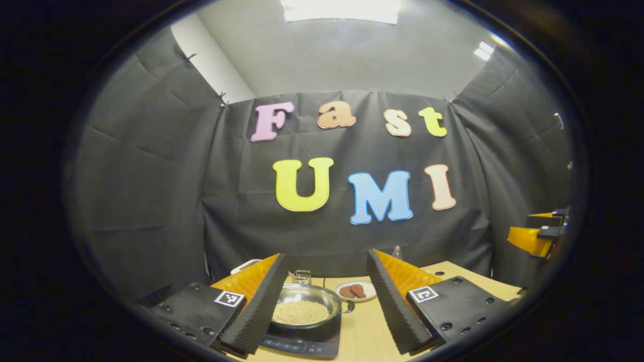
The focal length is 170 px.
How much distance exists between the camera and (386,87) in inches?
86.56

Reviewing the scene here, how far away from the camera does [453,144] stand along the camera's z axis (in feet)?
3.153

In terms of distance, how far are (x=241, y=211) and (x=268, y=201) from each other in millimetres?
187

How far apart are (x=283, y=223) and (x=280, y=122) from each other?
771 millimetres

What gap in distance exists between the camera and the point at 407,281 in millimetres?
76

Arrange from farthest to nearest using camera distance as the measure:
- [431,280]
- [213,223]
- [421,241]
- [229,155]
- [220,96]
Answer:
[220,96], [229,155], [213,223], [421,241], [431,280]

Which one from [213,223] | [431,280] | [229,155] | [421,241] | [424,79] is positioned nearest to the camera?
[431,280]

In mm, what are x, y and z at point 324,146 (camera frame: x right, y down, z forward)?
(13, -238, 1012)

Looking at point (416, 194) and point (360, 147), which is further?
point (360, 147)

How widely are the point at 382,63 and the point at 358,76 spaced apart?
1.581 ft

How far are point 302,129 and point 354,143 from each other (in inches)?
14.22

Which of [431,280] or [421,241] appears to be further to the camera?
[421,241]

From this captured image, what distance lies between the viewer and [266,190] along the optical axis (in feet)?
3.080

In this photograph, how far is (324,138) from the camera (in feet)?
3.384

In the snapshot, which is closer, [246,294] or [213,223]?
[246,294]

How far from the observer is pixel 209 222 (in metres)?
0.876

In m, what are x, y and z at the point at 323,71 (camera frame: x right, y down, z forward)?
(0.020, -1.926, 2.076)

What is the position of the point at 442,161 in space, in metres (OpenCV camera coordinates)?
(0.830, -0.152, 0.931)

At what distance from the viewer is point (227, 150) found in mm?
1029

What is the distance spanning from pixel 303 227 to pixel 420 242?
690 millimetres

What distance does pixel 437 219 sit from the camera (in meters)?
0.815

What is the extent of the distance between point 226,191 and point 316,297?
849 millimetres

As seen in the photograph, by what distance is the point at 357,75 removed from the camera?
2.085m
